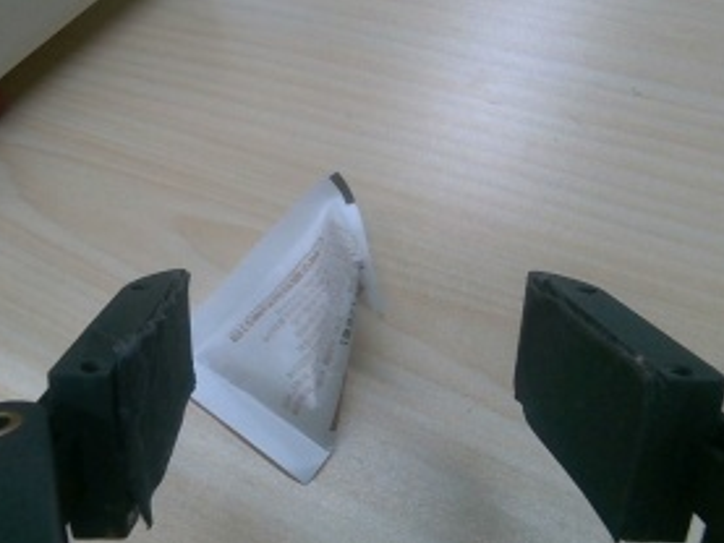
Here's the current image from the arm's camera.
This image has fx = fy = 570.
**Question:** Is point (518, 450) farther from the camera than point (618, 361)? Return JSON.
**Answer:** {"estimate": true}

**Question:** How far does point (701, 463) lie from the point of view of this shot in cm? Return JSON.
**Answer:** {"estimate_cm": 7.2}

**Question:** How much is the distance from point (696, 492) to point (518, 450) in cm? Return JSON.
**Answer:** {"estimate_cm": 6.1}

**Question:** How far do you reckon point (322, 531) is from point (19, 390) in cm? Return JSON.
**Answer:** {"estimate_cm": 8.2}

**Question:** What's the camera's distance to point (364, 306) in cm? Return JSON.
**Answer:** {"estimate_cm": 15.2}

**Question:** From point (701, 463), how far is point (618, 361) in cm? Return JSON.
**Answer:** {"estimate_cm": 1.4}

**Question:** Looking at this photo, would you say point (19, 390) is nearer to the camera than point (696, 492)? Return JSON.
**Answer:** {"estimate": false}

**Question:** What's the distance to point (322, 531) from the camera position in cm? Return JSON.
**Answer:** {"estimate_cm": 11.9}

